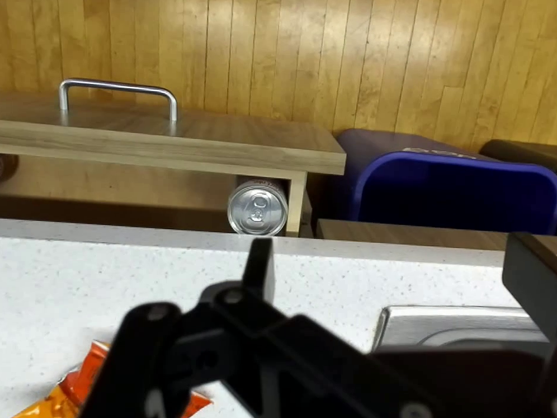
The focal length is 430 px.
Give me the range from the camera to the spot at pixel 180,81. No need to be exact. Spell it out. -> one hundred twelve centimetres
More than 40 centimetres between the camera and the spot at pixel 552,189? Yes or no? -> yes
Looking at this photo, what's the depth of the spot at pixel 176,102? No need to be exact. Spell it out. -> forty-three centimetres
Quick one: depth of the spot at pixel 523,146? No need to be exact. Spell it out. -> one hundred twelve centimetres
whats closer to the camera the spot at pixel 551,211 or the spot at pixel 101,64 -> the spot at pixel 551,211
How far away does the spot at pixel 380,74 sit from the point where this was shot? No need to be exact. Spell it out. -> one hundred thirteen centimetres
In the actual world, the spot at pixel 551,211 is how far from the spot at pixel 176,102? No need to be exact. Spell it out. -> sixty-eight centimetres
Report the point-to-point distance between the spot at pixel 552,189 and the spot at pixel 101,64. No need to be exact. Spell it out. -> one hundred four centimetres
